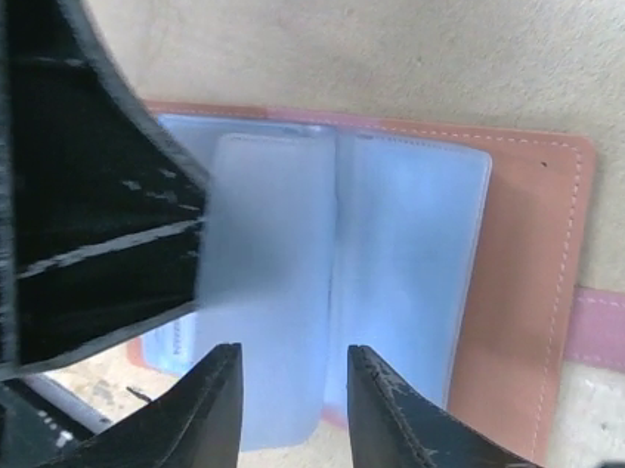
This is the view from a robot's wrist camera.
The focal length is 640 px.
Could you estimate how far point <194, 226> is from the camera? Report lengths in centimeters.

15.5 cm

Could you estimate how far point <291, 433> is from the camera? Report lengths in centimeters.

20.6 cm

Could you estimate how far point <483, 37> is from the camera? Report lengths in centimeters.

17.6 cm

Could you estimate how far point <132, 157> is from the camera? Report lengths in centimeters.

13.8 cm

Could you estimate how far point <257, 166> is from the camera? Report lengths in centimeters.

16.8 cm

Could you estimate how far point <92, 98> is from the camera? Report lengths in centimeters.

12.6 cm

